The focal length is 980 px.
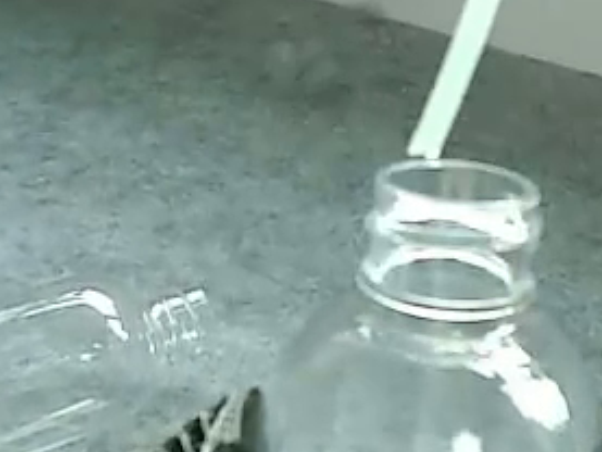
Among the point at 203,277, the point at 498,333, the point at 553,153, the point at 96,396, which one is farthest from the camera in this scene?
the point at 553,153

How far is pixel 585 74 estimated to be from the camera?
448 millimetres

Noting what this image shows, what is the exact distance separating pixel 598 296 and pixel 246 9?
255 millimetres

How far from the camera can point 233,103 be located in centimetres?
41.9

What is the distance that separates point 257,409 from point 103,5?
1.343 feet

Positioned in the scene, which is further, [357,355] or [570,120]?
[570,120]

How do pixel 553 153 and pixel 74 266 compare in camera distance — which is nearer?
pixel 74 266

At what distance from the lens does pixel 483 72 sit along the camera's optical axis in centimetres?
44.8

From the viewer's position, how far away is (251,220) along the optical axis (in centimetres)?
34.9

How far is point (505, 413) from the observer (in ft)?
0.346

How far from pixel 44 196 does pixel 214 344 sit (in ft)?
0.328

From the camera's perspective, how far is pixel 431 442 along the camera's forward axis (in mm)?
104

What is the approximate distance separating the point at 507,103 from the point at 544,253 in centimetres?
10.9

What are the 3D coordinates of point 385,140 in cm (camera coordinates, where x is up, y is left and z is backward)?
(3.5, -3.4, -39.6)

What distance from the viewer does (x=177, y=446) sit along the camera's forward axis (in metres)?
0.110

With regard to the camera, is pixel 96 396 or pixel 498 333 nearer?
pixel 498 333

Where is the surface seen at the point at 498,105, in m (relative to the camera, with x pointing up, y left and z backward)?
(0.053, -0.086, -0.423)

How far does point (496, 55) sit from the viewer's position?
18.20 inches

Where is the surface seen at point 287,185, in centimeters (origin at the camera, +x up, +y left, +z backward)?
(1.5, 0.5, -36.8)

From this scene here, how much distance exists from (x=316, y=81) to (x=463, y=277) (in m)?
0.335

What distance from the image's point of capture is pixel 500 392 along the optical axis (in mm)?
106

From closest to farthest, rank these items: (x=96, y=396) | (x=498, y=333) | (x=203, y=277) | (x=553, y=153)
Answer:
(x=498, y=333) < (x=96, y=396) < (x=203, y=277) < (x=553, y=153)

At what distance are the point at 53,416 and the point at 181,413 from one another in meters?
0.034
